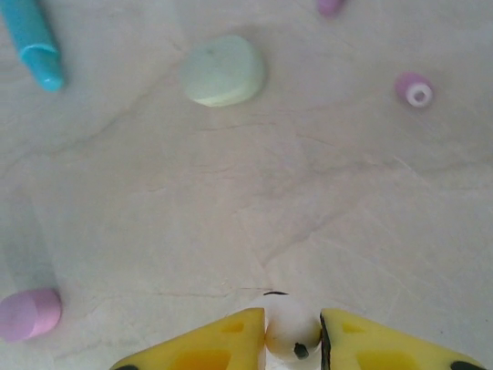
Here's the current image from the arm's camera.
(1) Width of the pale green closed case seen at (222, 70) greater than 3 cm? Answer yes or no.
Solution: yes
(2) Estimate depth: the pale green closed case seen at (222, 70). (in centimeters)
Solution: 22.9 cm
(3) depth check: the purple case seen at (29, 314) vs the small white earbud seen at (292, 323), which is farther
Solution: the purple case
